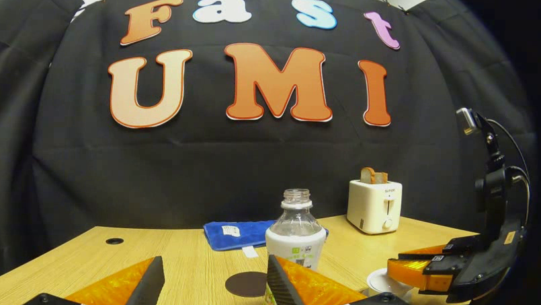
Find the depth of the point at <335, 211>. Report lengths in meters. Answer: 0.809 meters
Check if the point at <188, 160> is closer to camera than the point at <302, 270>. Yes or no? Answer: No
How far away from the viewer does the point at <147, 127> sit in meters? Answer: 0.629 meters
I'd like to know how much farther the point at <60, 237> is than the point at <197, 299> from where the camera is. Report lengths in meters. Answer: 0.179 meters
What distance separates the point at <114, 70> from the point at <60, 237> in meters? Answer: 0.776 meters
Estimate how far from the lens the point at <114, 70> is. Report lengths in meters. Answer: 0.603 meters
